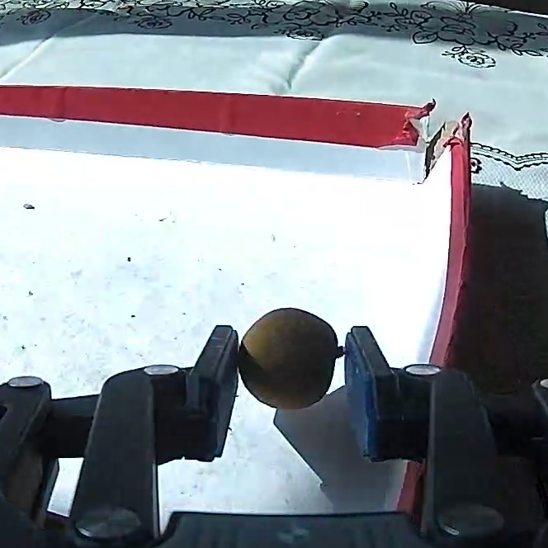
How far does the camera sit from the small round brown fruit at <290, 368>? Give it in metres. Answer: 0.127 m
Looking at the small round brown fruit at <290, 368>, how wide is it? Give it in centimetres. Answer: 2.1 cm
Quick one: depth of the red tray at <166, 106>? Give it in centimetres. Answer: 27.6 cm
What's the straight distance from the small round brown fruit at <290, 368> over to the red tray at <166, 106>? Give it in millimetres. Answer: 176 mm
